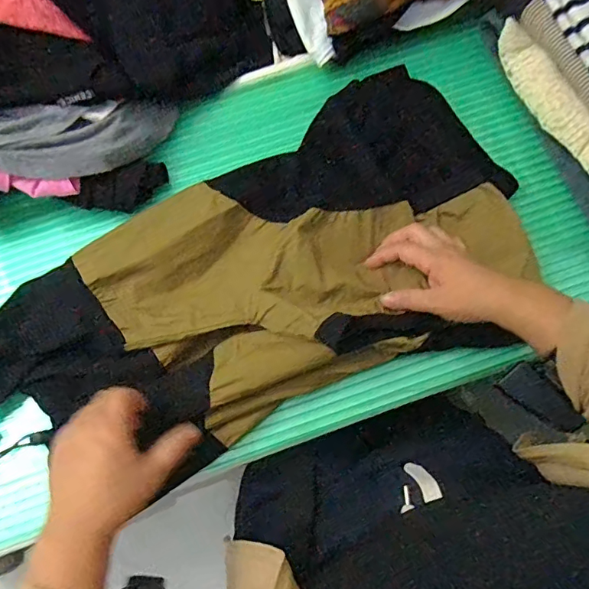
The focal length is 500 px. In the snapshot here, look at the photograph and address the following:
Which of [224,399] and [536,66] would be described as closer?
[224,399]

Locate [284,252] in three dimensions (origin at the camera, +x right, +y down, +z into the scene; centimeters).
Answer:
(-1.1, -4.0, 49.1)

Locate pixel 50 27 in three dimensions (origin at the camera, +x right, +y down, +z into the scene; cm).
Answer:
(-25.3, -27.4, 52.3)

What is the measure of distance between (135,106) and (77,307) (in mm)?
222

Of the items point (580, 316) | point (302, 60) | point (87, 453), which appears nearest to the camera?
point (87, 453)

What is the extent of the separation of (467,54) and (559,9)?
103 mm

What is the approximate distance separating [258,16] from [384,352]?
47.3cm

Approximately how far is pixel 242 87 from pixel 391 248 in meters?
0.272

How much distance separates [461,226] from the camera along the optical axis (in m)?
0.522

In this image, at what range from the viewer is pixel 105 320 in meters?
0.479

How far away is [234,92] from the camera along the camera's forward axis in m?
0.599

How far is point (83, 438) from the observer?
368 millimetres

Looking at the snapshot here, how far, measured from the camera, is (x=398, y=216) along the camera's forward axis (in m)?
0.524

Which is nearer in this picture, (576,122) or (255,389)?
(255,389)

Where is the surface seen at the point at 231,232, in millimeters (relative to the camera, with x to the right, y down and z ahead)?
(-65, -62, 509)

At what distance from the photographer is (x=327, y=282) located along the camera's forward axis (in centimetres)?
49.1

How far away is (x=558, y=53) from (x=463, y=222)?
18.5 centimetres

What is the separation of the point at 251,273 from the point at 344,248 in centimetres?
9.8

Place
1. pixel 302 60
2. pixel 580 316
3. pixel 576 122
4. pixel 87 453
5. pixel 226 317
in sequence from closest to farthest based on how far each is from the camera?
pixel 87 453 < pixel 580 316 < pixel 226 317 < pixel 576 122 < pixel 302 60

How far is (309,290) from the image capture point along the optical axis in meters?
0.485

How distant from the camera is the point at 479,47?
0.598 meters

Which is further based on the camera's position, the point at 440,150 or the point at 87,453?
the point at 440,150

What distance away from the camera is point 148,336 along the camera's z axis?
0.466 metres
